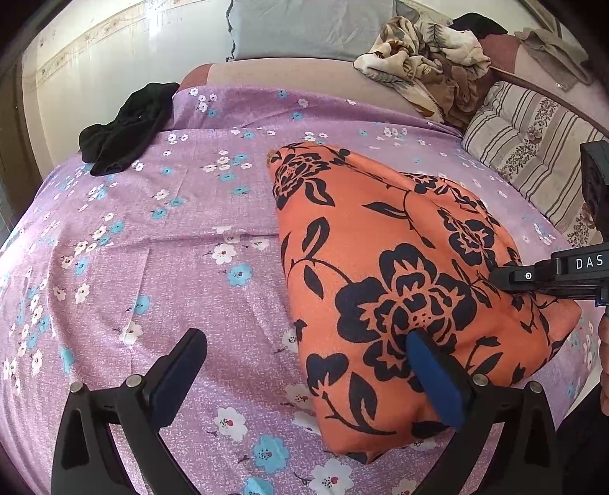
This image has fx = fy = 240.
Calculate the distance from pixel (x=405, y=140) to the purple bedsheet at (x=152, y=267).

0.588 m

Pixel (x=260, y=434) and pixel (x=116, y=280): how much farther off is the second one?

0.074 m

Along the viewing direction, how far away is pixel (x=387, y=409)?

0.075 m

